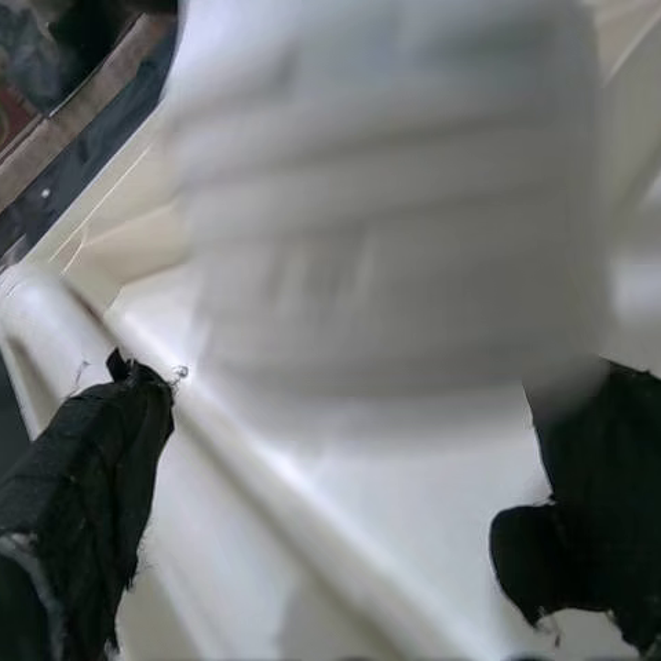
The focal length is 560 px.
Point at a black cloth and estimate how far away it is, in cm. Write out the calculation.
Location: (614, 467)
Edge pixels: (614, 618), (629, 369)
Span in pixels = √((629 − 614)² + (618 − 369)²) = 249 px
Real span ≈ 3.3 cm
Distance = focal length × real span ÷ span in pixels = 560 × 3.3 ÷ 249 = 7.4 cm
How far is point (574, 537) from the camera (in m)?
0.082
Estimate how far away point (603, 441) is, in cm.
7.6
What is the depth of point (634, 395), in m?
0.073
